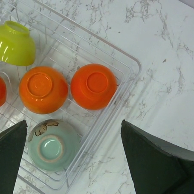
Q: how far is the dish rack @ (127, 72) in front of gripper along the direction its pointing
A: Close to 260mm.
Q: teleop check: sideways distance from claw to the dish rack @ (127, 72)?
A: It comes to 140mm right.
